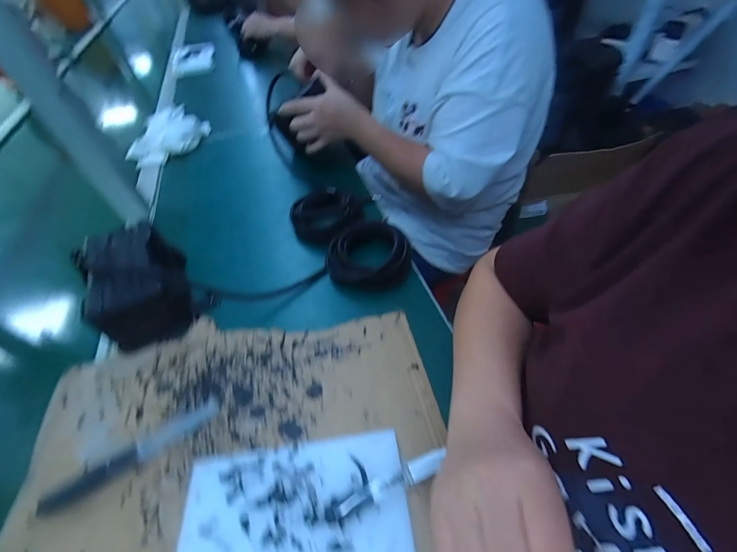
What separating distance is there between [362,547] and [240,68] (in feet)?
4.525

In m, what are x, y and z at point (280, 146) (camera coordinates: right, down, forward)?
(-0.151, -0.222, 0.552)

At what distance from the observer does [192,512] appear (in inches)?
11.49

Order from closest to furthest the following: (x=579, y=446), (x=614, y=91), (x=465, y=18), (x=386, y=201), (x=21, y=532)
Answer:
1. (x=579, y=446)
2. (x=21, y=532)
3. (x=465, y=18)
4. (x=386, y=201)
5. (x=614, y=91)

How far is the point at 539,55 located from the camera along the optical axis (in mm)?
487

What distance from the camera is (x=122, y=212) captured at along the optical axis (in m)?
0.572

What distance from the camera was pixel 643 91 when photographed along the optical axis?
1.198m

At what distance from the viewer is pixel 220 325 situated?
42.9 cm

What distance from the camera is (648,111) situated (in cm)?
124.0

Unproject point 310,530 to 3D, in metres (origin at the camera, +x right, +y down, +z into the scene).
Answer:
(-0.050, 0.219, 0.277)

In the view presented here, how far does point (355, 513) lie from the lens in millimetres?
283

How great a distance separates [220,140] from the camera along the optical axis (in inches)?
31.78

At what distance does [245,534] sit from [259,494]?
0.097ft

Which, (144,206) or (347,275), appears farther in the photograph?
(144,206)

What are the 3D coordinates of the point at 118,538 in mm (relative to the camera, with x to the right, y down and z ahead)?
(-222, 234, 287)

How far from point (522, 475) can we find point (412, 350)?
22.3cm

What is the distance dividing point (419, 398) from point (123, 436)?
0.320 metres

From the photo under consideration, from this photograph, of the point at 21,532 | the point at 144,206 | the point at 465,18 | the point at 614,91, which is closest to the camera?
the point at 21,532

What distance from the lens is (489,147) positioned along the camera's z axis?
20.06 inches

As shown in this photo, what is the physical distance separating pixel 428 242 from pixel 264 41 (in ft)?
3.228

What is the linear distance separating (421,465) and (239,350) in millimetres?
251

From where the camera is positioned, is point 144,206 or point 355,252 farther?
point 144,206

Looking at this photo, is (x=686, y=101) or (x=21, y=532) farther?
(x=686, y=101)
